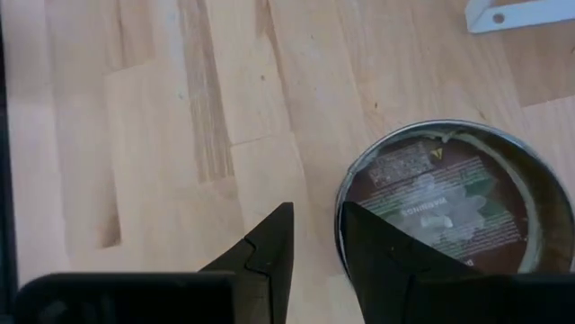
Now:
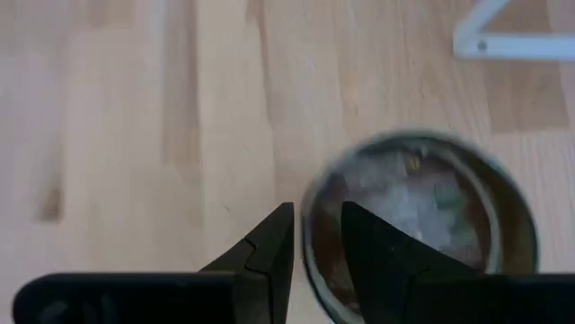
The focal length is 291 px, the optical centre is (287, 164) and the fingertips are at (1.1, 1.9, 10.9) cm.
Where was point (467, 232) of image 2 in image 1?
[501, 214]
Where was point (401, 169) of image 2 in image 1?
[424, 158]
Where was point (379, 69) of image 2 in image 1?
[393, 60]
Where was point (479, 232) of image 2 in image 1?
[514, 213]
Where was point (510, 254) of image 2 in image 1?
[549, 232]
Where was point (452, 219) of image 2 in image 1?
[483, 202]
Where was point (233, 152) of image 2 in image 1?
[262, 162]
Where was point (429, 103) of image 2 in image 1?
[449, 86]
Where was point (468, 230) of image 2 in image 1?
[502, 212]
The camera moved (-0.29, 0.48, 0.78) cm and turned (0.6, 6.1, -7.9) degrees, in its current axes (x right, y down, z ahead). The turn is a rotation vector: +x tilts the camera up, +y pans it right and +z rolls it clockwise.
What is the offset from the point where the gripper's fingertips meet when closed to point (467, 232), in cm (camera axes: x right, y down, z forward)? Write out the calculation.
Match in image 1: (501, 214)
Lens distortion: small
Corrected for the turn = (501, 214) rotated by (-0.6, -6.1, 7.9) degrees = (449, 239)
Parallax in x = 449 - 467 = -18 px
Pixels from centre = 449 - 287 = 162 px
Depth = (focal length * move right - pixels from centre * move ahead) / parallax = (291 * (-0.29) - 162 * 0.78) / (-18) = (-84.39 - 126.36) / (-18) = -210.75 / (-18) = 11.7 cm
Right of the camera = (x - centre x) * depth / focal length = (467 - 287) * 11.7 / 291 = 7.2 cm
Down from the camera = (y - centre y) * depth / focal length = (232 - 164) * 11.7 / 291 = 2.7 cm
Offset = (right, down, depth) - fingertips = (7.2, 2.7, 11.7) - (1.1, 1.9, 10.9) = (6.1, 0.8, 0.8) cm
Is that point where the fingertips would close? no
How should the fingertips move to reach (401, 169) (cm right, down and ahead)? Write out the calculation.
Match in image 1: (424, 158)
Lens distortion: small
Corrected for the turn = (424, 158) rotated by (-0.6, -6.1, 7.9) degrees = (387, 177)
Parallax in x = 387 - 401 = -14 px
Pixels from centre = 387 - 287 = 100 px
Depth = (focal length * move right - pixels from centre * move ahead) / parallax = (291 * (-0.29) - 100 * 0.78) / (-14) = (-84.39 - 78) / (-14) = -162.39 / (-14) = 11.6 cm
Right of the camera = (x - centre x) * depth / focal length = (401 - 287) * 11.6 / 291 = 4.5 cm
Down from the camera = (y - centre y) * depth / focal length = (169 - 164) * 11.6 / 291 = 0.2 cm
Offset = (right, down, depth) - fingertips = (4.5, 0.2, 11.6) - (1.1, 1.9, 10.9) = (3.4, -1.7, 0.7) cm
Is that point where the fingertips would close? maybe
